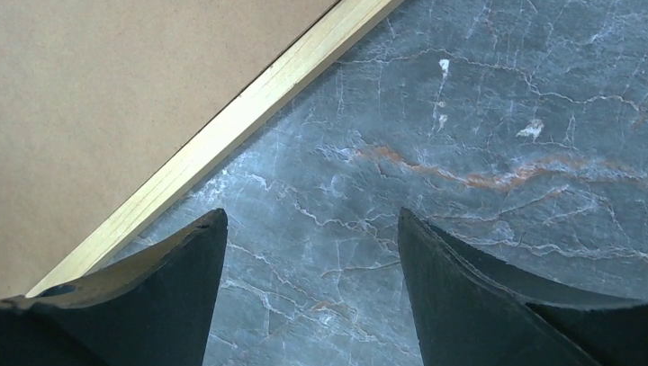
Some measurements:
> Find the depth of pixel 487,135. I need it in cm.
I'd estimate 17.8 centimeters.
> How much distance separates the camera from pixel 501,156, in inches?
About 7.0 inches from the camera.
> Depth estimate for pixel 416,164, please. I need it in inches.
Approximately 7.4 inches.
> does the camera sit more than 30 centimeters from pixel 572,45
no
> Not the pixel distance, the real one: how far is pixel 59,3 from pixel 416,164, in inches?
Just about 8.7 inches.
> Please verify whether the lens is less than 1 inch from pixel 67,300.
no
